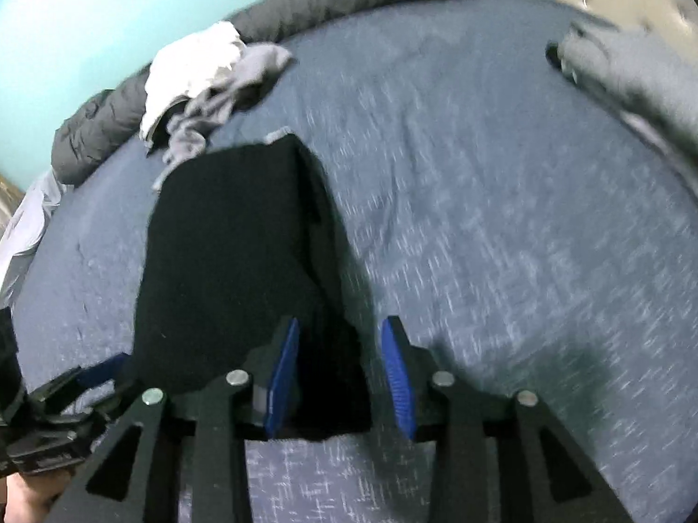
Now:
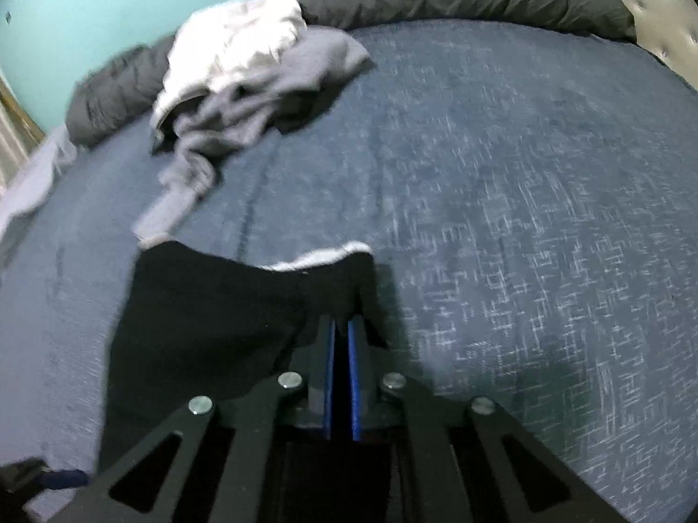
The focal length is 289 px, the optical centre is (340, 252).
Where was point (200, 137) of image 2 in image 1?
[192, 121]
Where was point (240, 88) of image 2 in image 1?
[211, 90]
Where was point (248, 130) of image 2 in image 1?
[221, 115]
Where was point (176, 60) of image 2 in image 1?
[155, 86]
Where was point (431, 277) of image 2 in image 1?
[334, 133]
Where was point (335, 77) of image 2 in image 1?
[271, 73]
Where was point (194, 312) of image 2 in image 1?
[215, 172]
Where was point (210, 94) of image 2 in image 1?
[190, 99]
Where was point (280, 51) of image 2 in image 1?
[232, 64]
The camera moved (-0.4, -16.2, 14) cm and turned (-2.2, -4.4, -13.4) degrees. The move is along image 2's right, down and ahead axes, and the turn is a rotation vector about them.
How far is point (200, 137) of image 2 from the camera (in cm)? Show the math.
Same point in image 1: (192, 121)
Lens distortion: too large to triangulate
Depth by eye ≈ 27.6 cm
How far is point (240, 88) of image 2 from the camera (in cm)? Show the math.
Same point in image 1: (211, 90)
Lens distortion: too large to triangulate
Depth by eye ≈ 30.9 cm
